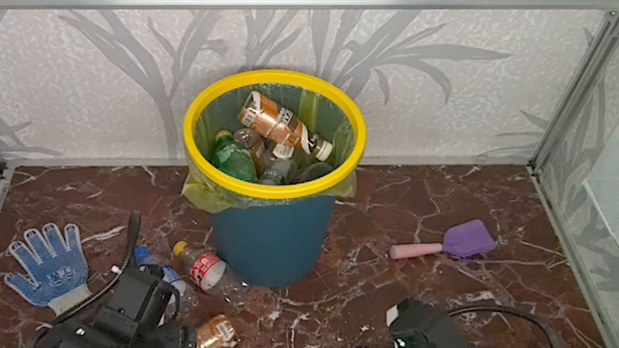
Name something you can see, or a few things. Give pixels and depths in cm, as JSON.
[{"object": "purple pink toy scoop", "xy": [466, 240], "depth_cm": 110.3}]
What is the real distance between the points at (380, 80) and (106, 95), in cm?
55.1
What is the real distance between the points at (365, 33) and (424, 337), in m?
0.65
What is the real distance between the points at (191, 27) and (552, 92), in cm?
73.7
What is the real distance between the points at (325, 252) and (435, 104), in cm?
39.4
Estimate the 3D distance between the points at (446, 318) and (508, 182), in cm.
72.2
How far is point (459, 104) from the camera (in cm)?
118.3
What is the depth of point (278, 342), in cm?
97.2
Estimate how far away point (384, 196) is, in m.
1.19
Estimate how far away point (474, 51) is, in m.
1.09
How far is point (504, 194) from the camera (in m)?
1.19
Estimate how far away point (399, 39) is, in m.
1.07
